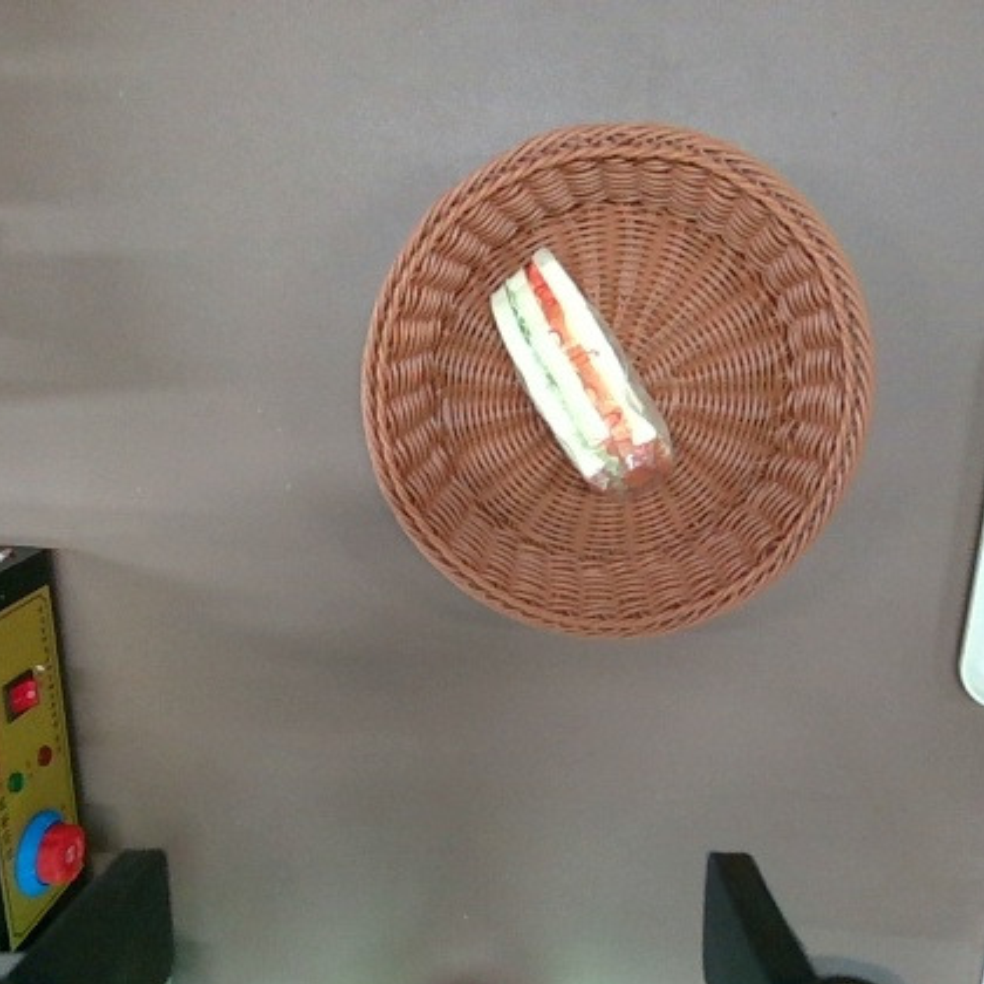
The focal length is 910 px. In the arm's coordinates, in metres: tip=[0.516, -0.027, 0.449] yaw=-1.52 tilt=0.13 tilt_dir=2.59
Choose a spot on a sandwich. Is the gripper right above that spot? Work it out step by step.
Sandwich: pixel (575, 378)
Going straight down, the gripper lands at: (539, 471)
Error right in the picture ≈ 0.022 m
Error up in the picture ≈ 0.064 m
Picture right, in the arm's axes = (cos(yaw), sin(yaw)) = (cos(-1.52), sin(-1.52)) = (0.051, -0.999)
Picture up, in the arm's axes = (-sin(yaw), cos(yaw)) = (0.999, 0.051)
Move = error right × picture right + error up × picture up = 0.022 × (0.051, -0.999) + 0.064 × (0.999, 0.051) = (0.065, -0.019) m
Goal = tip + move = (0.516, -0.027) + (0.065, -0.019) = (0.581, -0.046) m
Length of the move = √(0.065² + (-0.019)²) = 0.068 m
Lined up (within 0.02 m)? 0.068 ≥ 0.02, so no
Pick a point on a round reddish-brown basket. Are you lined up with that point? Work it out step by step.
Round reddish-brown basket: pixel (460, 518)
Going straight down, the gripper lands at: (539, 471)
Error right in the picture ≈ -0.050 m
Error up in the picture ≈ -0.029 m
Picture right, in the arm's axes = (cos(yaw), sin(yaw)) = (cos(-1.52), sin(-1.52)) = (0.051, -0.999)
Picture up, in the arm's axes = (-sin(yaw), cos(yaw)) = (0.999, 0.051)
Move = error right × picture right + error up × picture up = -0.050 × (0.051, -0.999) + (-0.029) × (0.999, 0.051) = (-0.032, 0.048) m
Goal = tip + move = (0.516, -0.027) + (-0.032, 0.048) = (0.484, 0.021) m
Length of the move = √((-0.032)² + 0.048²) = 0.058 m
Lined up (within 0.02 m)? 0.058 ≥ 0.02, so no
